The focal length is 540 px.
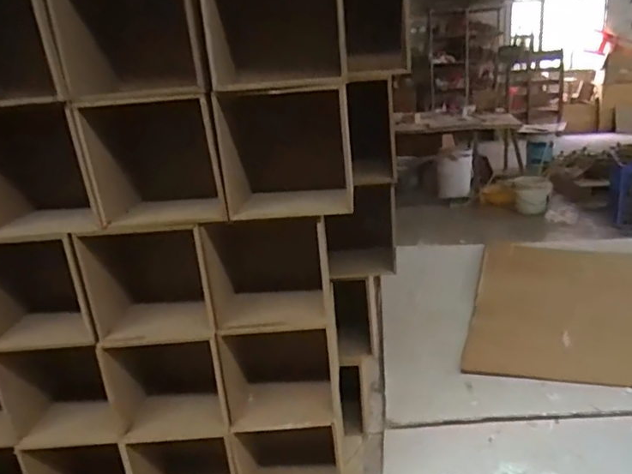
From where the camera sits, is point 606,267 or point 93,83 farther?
point 606,267

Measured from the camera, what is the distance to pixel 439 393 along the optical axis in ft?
2.458

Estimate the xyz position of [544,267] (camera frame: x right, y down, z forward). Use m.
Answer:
(0.509, 0.069, 1.159)

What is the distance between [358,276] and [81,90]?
1.097 ft

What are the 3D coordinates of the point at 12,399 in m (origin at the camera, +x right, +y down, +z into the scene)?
(-0.314, 0.171, 0.587)

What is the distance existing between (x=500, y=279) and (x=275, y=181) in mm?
656

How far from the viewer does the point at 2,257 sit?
57.9cm

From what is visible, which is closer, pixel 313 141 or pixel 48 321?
pixel 48 321

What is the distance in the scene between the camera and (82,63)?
49.4cm

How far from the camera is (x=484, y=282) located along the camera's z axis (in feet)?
3.600

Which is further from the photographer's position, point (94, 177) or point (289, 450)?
point (289, 450)

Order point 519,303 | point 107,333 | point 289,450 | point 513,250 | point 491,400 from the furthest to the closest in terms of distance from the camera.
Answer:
point 513,250 > point 519,303 > point 491,400 > point 289,450 > point 107,333

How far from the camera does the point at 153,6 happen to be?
58.1 cm

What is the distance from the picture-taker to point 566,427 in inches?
25.75

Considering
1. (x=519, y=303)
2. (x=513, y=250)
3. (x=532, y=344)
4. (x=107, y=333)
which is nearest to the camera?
(x=107, y=333)

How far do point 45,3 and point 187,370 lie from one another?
43.0 cm

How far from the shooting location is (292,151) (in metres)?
0.647

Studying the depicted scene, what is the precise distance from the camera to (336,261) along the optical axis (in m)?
0.636

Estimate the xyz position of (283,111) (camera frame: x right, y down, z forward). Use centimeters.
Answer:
(-3.4, -13.7, 60.8)

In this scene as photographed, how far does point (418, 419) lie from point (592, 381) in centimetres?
27.6

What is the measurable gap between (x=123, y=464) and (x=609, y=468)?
0.544 metres

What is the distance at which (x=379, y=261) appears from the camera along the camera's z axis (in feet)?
2.091

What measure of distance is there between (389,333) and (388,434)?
26.4 centimetres
